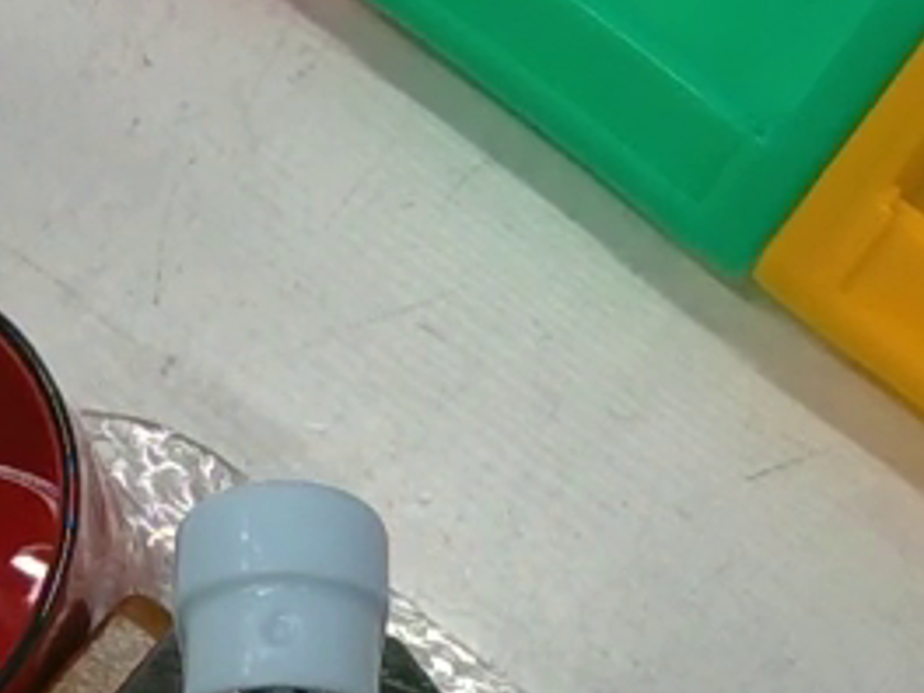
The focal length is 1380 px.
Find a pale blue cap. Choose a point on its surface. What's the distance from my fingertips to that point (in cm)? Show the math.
Where the fingertips would meet: at (280, 669), depth ≈ 14.9 cm
Pale blue cap: at (274, 617), depth ≈ 8.9 cm
Forward = object depth - fingertip depth = 8.9 - 14.9 = -6.0 cm
Right of the fingertips ≈ 0.1 cm
Down from the fingertips ≈ -1.1 cm
Distance = sqrt(forward^2 + right^2 + down^2) = sqrt((-6.0)^2 + 0.1^2 + (-1.1)^2) = 6.1 cm
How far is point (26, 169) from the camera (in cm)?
33.0
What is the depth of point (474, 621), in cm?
28.5
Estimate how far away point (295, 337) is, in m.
0.309
